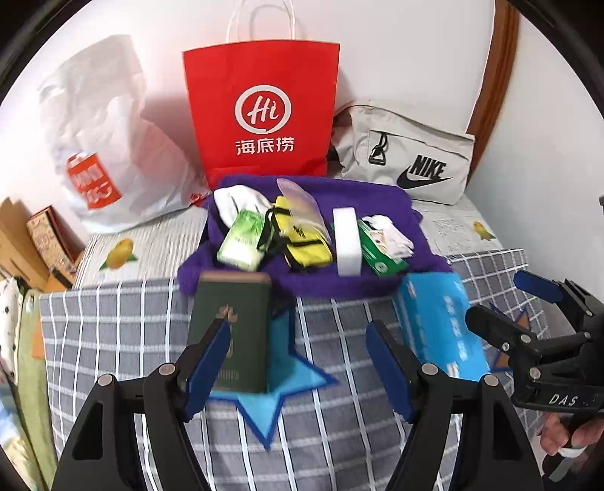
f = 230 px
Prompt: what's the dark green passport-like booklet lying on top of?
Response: a blue star shape

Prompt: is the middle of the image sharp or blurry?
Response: fairly sharp

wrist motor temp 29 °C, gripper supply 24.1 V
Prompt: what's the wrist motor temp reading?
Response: 29 °C

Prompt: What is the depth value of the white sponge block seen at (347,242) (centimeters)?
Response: around 27.9 cm

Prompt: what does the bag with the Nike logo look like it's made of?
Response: It looks like it's made of fabric, maybe canvas or nylon.

